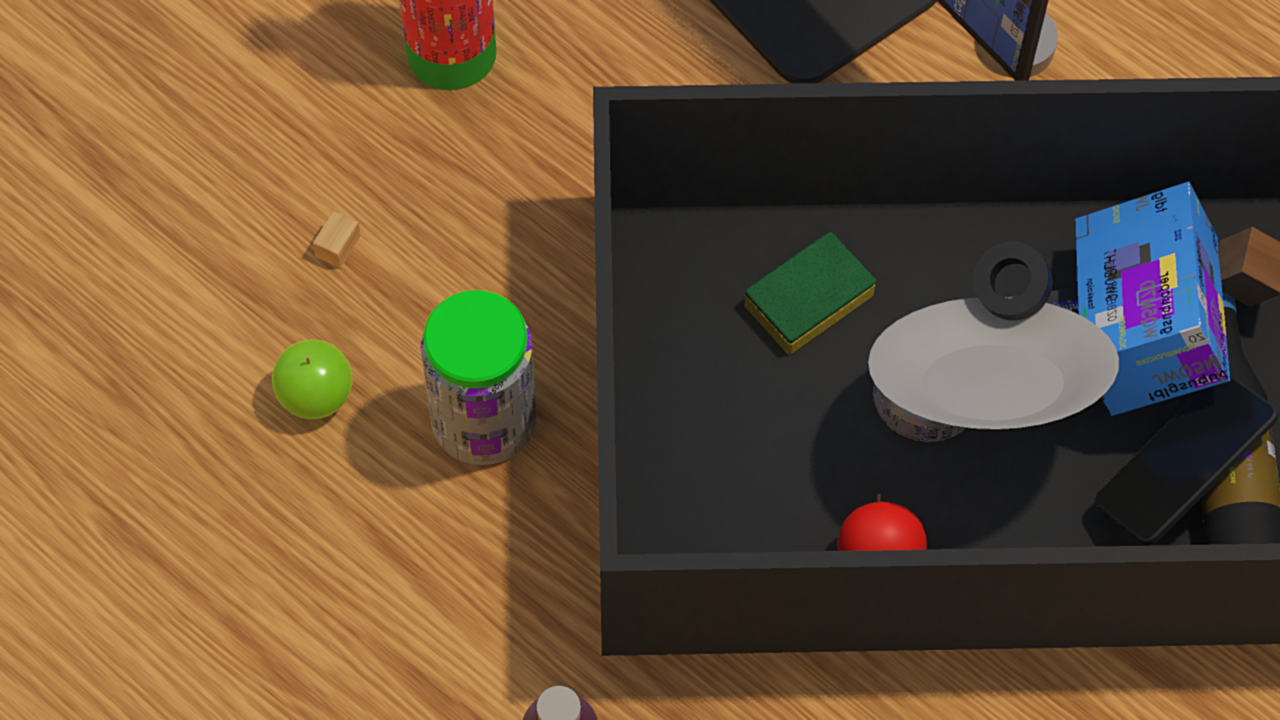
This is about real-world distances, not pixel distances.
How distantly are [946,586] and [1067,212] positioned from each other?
42.1 centimetres

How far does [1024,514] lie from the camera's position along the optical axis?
2.152 meters

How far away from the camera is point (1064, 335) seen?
6.945 feet

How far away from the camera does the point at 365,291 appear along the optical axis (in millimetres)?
2240

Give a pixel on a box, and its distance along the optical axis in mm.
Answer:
(1154, 295), 2103 mm

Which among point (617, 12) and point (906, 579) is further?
point (617, 12)

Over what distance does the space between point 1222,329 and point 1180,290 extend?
2.23 inches

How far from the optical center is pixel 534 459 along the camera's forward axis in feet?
7.133

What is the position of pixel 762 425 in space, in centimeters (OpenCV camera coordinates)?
(9.6, 5.2, 218.5)

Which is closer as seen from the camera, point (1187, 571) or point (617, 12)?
point (1187, 571)

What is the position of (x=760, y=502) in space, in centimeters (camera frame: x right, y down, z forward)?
(9.4, 11.1, 215.6)

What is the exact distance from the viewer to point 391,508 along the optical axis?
215.5 centimetres

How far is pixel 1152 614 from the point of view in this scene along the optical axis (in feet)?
6.717

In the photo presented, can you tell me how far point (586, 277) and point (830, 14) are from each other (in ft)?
1.054

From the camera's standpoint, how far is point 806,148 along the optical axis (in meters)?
2.193

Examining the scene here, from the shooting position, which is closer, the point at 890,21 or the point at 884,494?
the point at 884,494

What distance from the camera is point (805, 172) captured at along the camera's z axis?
2.227 metres

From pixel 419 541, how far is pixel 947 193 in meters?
0.517

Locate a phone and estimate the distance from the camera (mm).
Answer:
[1185, 459], 2104 mm
